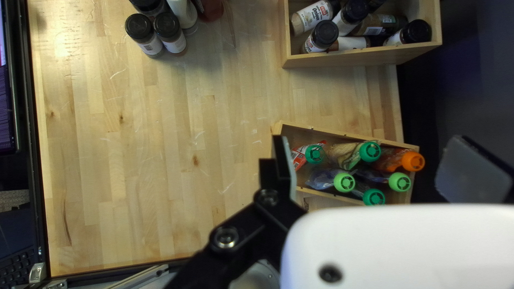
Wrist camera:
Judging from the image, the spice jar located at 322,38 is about 67 millimeters long.
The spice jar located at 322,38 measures 42 millimeters across.
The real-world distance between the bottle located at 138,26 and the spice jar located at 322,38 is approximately 319 millimeters.
